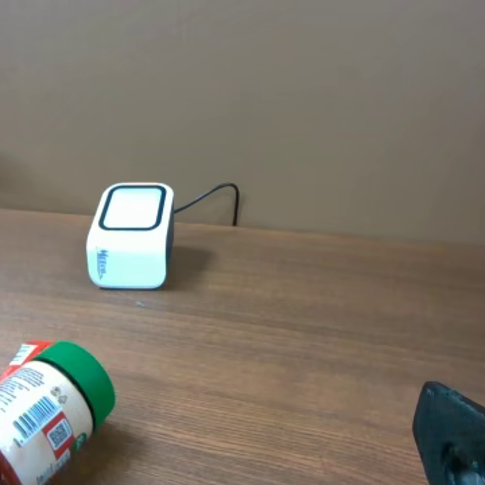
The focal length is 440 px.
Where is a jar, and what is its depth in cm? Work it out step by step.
Pixel: (54, 396)
Edge pixels: (1, 381), (72, 453)
Size in the image = √((72 - 1)² + (453 - 381)²) = 101 px
True size ≈ 6.2 cm
Distance from the camera = focal length · true size / size in the image = 440 · 6.2 / 101 = 27.0 cm
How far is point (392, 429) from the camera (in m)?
0.313
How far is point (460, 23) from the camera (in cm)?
48.0
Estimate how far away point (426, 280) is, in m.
0.499
